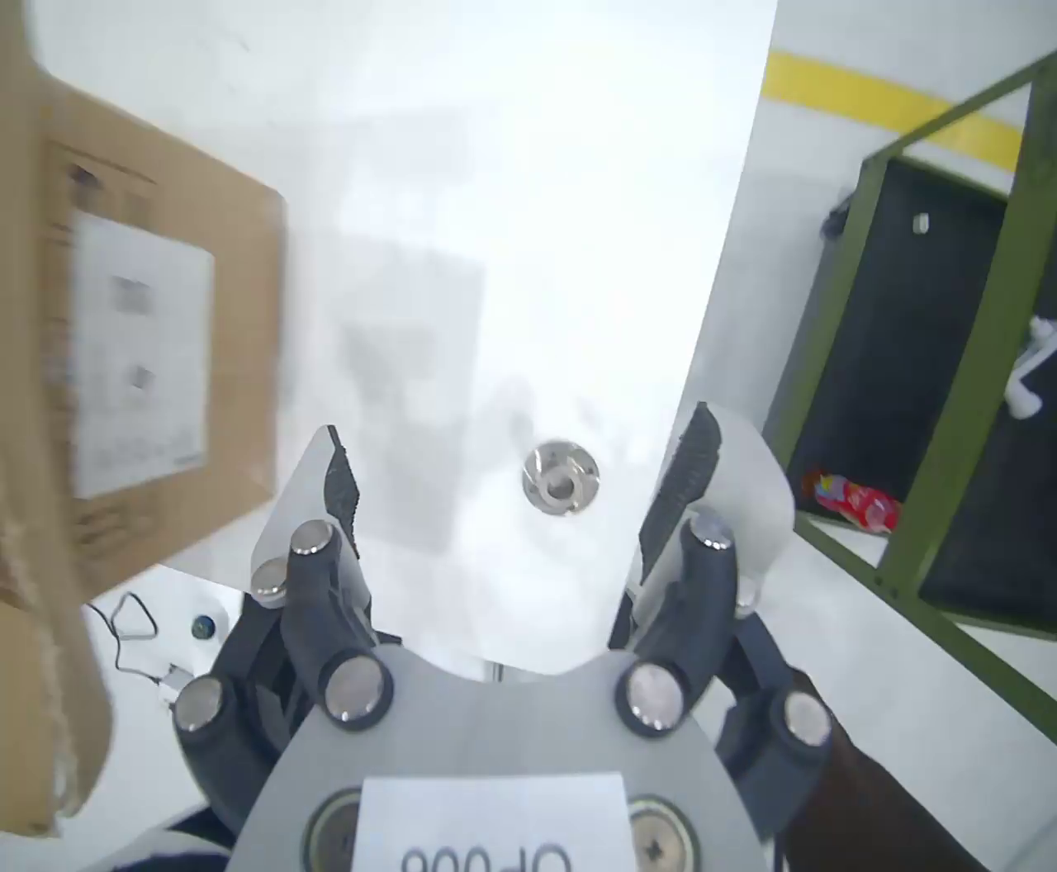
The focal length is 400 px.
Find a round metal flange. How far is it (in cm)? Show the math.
Position in the image: (559, 476)
Edge pixels: (522, 478), (599, 478)
Size in the image = 599 − 522 = 77 px
Physical size ≈ 5.6 cm
Depth = focal length × physical size / size in the image = 400 × 5.6 / 77 = 29.1 cm
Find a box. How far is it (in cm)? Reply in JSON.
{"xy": [144, 195], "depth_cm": 19.1}
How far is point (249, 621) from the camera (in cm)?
7.7
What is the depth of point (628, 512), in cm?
29.5
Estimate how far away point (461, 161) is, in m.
0.265
